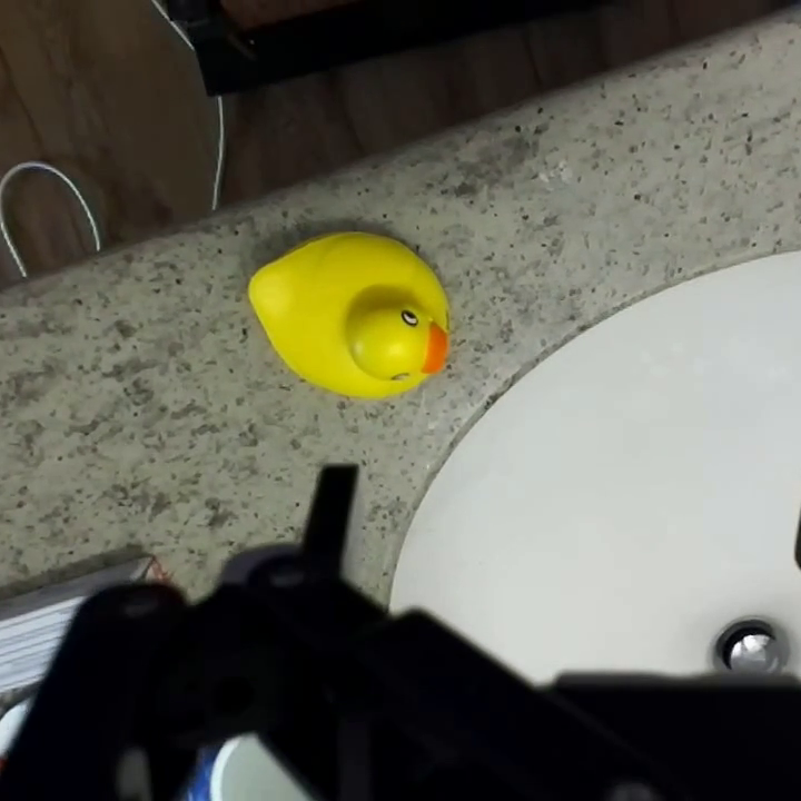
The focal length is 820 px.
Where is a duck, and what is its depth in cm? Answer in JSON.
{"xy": [314, 316], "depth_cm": 35.2}
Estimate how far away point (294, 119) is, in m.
1.230
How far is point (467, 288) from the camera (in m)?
0.386
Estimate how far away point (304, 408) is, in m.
0.394
